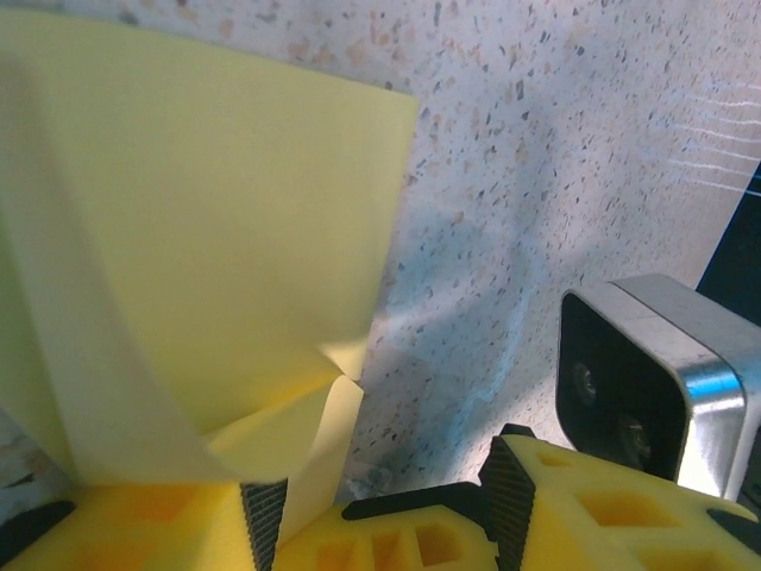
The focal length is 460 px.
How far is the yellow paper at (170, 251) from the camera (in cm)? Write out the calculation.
Real size: about 6.1 cm
Endpoints: (125, 480), (211, 46)
Apparent size = sqrt((211 - 125)^2 + (480 - 46)^2) = 442 px
Distance = focal length * real size / apparent size = 460 * 6.1 / 442 = 6.3 cm
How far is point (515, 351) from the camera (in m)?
0.17
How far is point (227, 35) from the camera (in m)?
0.06
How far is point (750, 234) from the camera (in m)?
0.51
